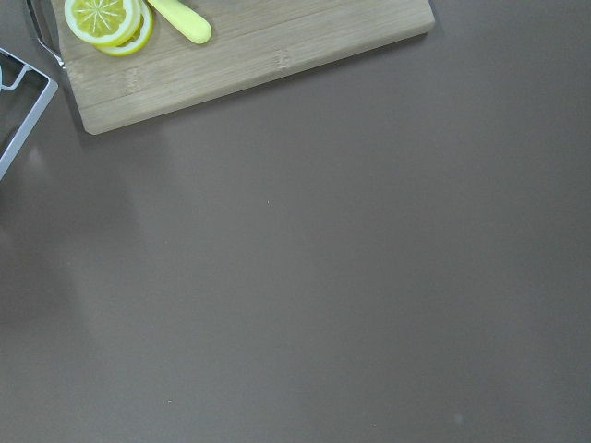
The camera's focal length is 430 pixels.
I'd like to know the distance between the surface at (1, 182) and the surface at (555, 76).
Options: 29.8 inches | 20.7 inches
20.7 inches
For this image, determine the depth of the surface at (56, 245).
Options: 15.3 inches | 26.7 inches
15.3 inches
How far is the surface at (211, 203) from me, looking through this camera?
Options: 15.5 inches | 26.6 inches
15.5 inches
Is the surface at (566, 102) at less than 23 inches from the camera?
Options: No | Yes
Yes
From the surface at (388, 252), how far is the surface at (211, 203)?
Options: 4.7 inches | 6.7 inches | 13.9 inches | 9.6 inches
6.7 inches
